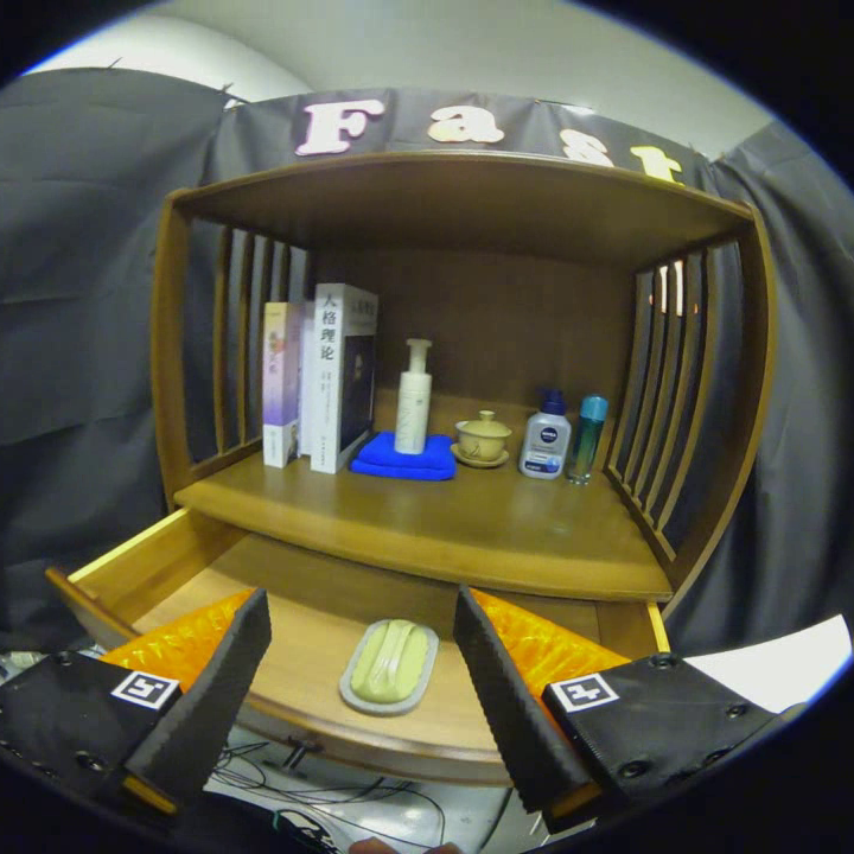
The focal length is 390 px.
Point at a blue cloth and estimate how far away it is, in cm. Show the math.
Location: (377, 460)
Opposite edges: (358, 452), (454, 459)
Span in pixels = sqrt((454 - 358)^2 + (459 - 452)^2) = 96 px
Actual span ≈ 12.6 cm
Depth = focal length * actual span / span in pixels = 390 * 12.6 / 96 = 51.2 cm
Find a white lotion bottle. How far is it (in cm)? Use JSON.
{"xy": [414, 393], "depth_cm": 52.7}
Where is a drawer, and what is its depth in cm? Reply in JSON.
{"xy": [192, 559], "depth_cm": 40.3}
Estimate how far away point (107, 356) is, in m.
0.778
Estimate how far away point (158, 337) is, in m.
0.339
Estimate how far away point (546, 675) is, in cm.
7.7
